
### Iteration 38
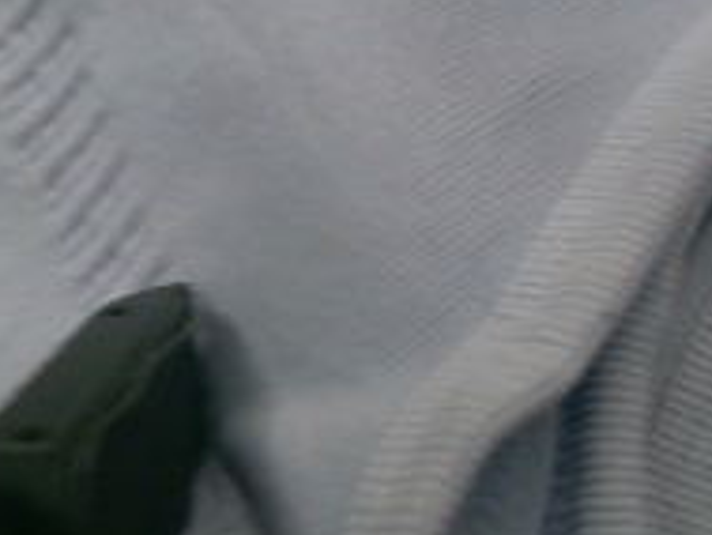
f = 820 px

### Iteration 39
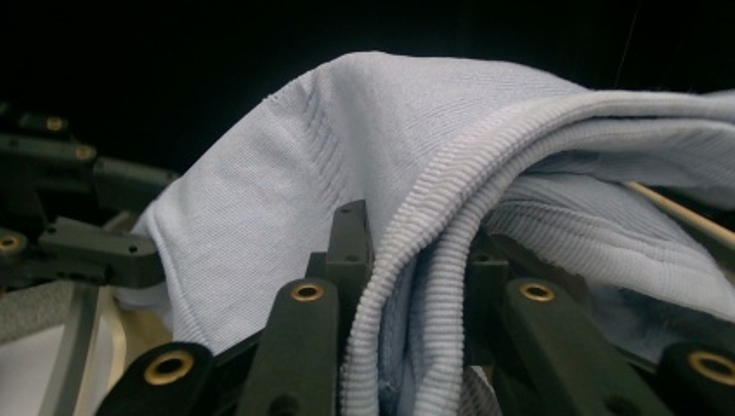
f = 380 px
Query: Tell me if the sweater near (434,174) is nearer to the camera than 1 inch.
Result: no
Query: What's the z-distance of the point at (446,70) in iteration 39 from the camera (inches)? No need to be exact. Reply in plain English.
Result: In camera coordinates, the point at (446,70) in iteration 39 has a depth of 4 inches.
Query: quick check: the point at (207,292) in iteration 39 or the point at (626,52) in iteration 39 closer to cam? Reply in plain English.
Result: From the camera's viewpoint, the closer of the point at (207,292) in iteration 39 and the point at (626,52) in iteration 39 is the point at (207,292) in iteration 39.
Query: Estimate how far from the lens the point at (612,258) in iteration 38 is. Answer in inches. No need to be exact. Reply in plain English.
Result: In camera coordinates, the point at (612,258) in iteration 38 has a depth of 3 inches.
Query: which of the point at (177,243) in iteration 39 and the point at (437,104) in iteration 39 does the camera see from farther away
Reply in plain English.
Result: Of the point at (177,243) in iteration 39 and the point at (437,104) in iteration 39, the one with the larger depth is the point at (177,243) in iteration 39.
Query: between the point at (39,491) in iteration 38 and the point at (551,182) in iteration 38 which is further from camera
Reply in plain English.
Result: Depth comparison of the point at (39,491) in iteration 38 and the point at (551,182) in iteration 38: the farther is the point at (551,182) in iteration 38.
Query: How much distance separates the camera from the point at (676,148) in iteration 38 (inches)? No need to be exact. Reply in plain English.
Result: From the look of it, the point at (676,148) in iteration 38 is 3 inches from the camera.
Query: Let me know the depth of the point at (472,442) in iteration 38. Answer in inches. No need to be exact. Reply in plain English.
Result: The distance from the camera to the point at (472,442) in iteration 38 is 3 inches.
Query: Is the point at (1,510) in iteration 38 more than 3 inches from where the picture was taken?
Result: no
